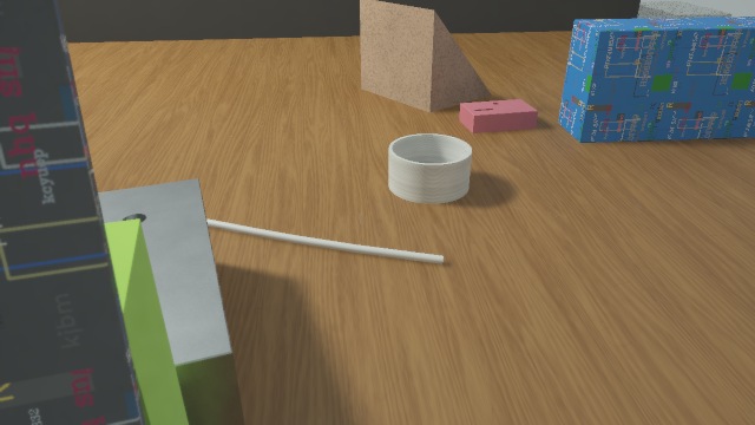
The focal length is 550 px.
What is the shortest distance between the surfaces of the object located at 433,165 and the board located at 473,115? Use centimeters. 10.0
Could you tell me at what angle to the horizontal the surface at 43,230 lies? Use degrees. 76
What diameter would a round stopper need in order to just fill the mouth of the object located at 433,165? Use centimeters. 6.1
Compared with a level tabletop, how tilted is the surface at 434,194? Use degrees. 90
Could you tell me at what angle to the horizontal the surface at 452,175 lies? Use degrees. 90
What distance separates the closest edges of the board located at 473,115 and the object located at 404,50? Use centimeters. 3.9
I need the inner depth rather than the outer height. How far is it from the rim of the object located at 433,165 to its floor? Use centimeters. 2.5
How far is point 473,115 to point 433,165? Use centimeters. 16.5
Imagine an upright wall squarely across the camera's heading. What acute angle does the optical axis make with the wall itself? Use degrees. 62
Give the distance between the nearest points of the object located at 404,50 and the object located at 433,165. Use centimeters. 15.5
